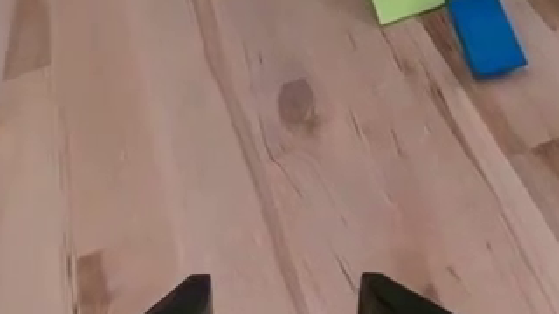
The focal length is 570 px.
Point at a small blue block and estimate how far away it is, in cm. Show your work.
Position in the image: (491, 46)
Edges: (462, 42), (509, 22)
Size in pixels = √((509 - 462)² + (42 - 22)²) = 51 px
Physical size ≈ 2.1 cm
Distance from the camera = focal length × physical size / size in pixels = 570 × 2.1 / 51 = 23.5 cm
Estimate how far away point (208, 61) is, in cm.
28.0
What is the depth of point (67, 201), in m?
0.259
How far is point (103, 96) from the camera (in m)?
0.287
